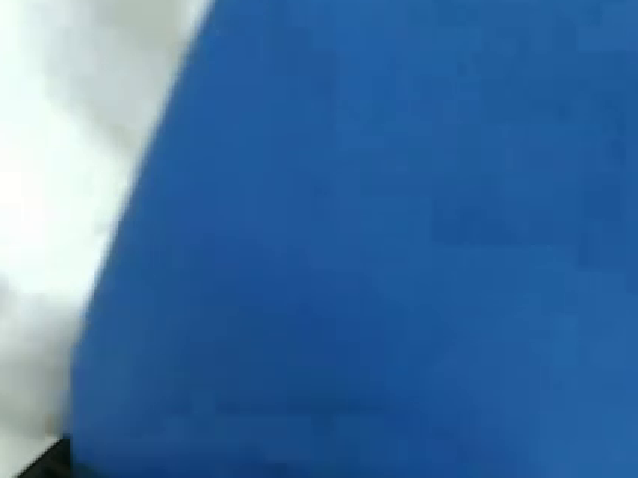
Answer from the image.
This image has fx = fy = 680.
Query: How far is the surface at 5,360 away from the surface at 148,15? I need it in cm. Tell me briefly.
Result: The distance is about 6.7 centimetres.
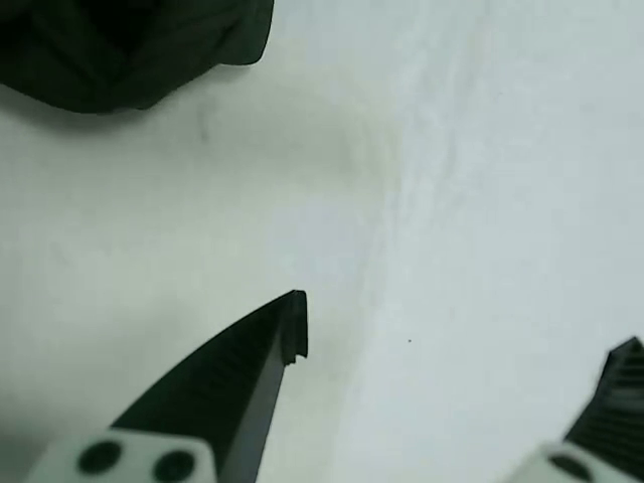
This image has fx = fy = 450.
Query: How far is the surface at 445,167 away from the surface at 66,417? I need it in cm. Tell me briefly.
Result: The distance is about 18.8 centimetres.
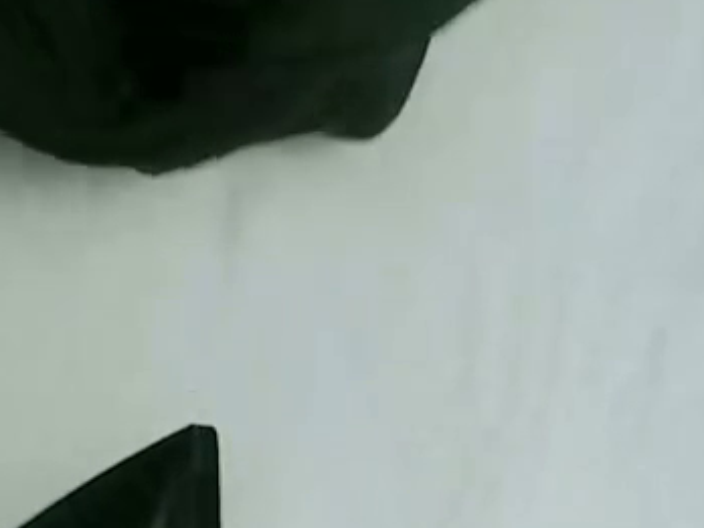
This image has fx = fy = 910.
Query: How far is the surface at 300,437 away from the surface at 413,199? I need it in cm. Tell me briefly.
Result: The distance is about 5.4 centimetres.
